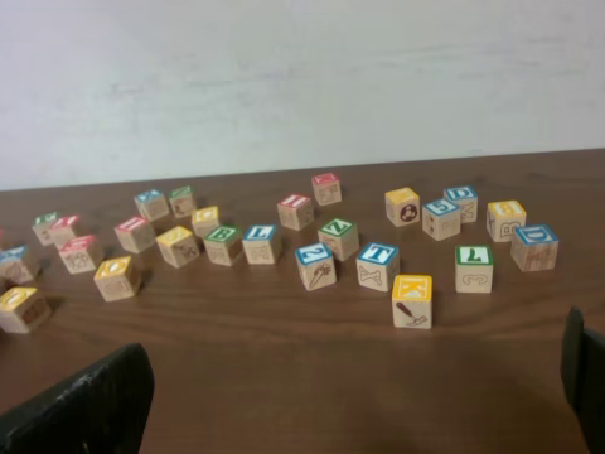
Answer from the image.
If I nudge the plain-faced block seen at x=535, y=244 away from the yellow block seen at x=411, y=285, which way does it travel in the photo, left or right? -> right
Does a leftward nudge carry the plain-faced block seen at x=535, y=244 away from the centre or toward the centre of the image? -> toward the centre
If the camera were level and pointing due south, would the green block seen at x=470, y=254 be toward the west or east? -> west
